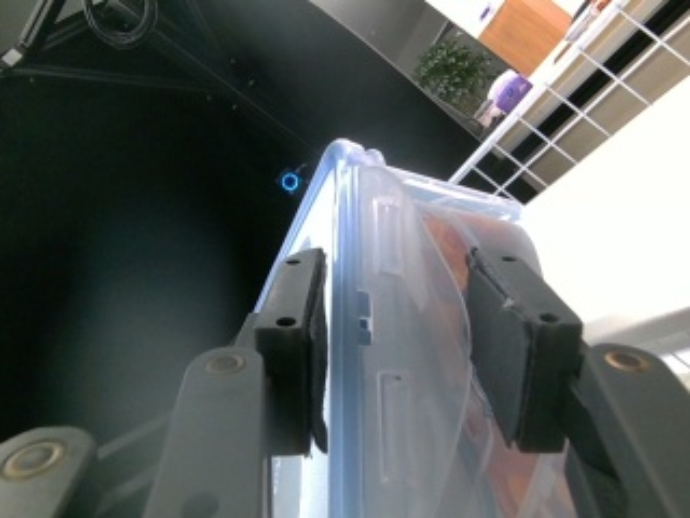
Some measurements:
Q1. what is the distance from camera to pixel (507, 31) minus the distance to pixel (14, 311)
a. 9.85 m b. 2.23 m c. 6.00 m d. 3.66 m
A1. b

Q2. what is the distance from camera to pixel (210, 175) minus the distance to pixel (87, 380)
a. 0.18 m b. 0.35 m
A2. b

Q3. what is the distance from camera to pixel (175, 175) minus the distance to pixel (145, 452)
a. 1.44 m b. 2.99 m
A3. a

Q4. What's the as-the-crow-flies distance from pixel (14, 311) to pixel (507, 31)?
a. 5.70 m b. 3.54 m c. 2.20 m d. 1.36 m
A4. b

